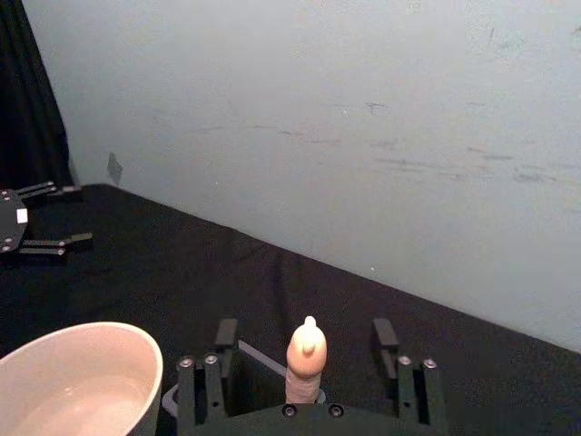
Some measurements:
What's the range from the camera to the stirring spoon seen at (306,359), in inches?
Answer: 6.1
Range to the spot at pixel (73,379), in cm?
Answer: 29.1
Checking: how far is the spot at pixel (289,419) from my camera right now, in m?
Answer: 0.095
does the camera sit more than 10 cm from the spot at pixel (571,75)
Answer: Yes.
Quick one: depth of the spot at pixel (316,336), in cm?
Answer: 15.7
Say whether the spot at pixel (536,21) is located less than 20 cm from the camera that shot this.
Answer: No.
